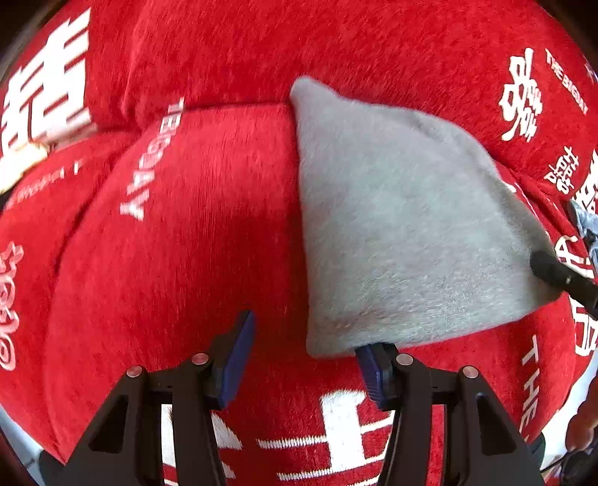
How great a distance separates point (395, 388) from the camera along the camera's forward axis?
0.215ft

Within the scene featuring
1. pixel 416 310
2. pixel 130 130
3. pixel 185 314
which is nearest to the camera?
pixel 416 310

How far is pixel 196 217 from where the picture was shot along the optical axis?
161mm

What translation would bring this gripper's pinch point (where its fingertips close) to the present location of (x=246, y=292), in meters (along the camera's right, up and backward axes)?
(-0.033, 0.010, -0.011)

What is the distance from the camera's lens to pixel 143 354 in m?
0.11

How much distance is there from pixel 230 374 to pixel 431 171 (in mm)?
184

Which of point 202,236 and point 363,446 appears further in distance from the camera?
point 202,236

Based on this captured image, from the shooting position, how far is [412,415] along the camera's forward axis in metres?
0.05

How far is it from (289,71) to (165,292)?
273 mm

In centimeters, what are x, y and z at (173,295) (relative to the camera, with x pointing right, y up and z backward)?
(-8.2, -2.8, -13.4)

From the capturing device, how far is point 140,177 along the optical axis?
0.18 metres

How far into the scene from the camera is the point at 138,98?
215 millimetres

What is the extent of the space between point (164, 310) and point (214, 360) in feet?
0.26

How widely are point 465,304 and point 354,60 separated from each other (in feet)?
0.93

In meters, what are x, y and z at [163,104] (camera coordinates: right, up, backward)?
(-0.192, 0.211, -0.235)

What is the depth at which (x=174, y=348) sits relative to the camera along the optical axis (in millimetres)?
120

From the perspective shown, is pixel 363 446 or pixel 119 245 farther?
pixel 119 245

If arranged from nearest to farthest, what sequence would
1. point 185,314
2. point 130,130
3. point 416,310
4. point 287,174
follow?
1. point 416,310
2. point 185,314
3. point 287,174
4. point 130,130

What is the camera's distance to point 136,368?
0.06 meters

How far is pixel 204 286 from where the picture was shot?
140mm

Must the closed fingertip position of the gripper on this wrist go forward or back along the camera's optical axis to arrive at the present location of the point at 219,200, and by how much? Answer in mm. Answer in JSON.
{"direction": "forward", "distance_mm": 39}

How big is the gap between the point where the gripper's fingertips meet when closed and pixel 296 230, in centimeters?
6.1

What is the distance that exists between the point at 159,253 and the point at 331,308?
0.412ft

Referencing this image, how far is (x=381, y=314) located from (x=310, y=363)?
6.0cm

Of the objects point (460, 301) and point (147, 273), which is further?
point (147, 273)

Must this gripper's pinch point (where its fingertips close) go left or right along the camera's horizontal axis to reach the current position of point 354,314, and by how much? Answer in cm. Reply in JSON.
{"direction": "right", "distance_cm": 2.4}

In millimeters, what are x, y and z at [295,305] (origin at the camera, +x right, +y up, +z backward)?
(-2, -33, -141)
